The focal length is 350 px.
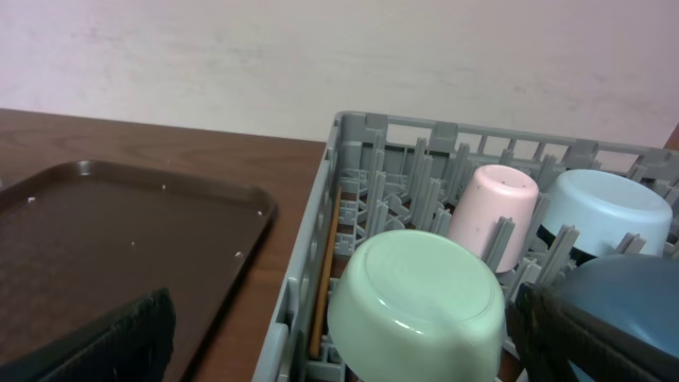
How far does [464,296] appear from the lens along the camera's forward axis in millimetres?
199

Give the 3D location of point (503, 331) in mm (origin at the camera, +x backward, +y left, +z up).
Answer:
(-197, -96, -82)

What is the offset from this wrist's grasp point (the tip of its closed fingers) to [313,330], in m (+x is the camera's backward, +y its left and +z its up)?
(-0.165, 0.017, -0.072)

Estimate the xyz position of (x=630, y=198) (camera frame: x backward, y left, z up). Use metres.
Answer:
(-0.327, -0.283, -0.009)

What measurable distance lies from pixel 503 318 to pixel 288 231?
0.821ft

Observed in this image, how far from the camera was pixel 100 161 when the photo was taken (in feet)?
1.50

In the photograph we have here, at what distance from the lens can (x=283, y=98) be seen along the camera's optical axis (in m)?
0.59

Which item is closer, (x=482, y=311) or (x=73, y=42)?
(x=482, y=311)

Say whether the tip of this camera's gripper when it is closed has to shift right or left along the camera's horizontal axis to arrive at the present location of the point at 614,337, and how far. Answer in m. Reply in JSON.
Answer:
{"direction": "right", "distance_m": 0.053}

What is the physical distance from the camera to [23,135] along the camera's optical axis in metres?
0.54

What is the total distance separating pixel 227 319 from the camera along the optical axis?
0.941ft

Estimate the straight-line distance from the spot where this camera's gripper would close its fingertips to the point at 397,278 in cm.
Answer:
12.0

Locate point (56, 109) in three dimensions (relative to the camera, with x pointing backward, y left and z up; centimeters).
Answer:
(-62.5, 51.3, 14.6)

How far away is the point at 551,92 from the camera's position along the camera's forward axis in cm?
55.9

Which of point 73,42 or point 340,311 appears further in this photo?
point 73,42

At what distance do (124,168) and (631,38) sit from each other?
2.479ft

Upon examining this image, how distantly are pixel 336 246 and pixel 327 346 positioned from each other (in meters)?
0.12

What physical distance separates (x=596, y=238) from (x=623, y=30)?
15.22 inches

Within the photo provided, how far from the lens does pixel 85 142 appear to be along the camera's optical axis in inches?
21.33

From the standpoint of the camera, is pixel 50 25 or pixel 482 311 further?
pixel 50 25

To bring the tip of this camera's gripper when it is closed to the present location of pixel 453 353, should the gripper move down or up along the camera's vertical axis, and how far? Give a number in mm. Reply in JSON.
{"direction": "down", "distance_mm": 52}

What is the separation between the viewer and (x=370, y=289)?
19.9cm

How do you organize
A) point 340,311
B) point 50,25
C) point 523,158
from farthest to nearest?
point 50,25 → point 523,158 → point 340,311

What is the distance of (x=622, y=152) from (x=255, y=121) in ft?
1.81

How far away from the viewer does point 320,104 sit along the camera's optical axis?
1.946ft

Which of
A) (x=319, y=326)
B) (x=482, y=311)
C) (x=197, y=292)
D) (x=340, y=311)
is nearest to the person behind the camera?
(x=482, y=311)

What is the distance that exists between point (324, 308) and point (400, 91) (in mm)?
407
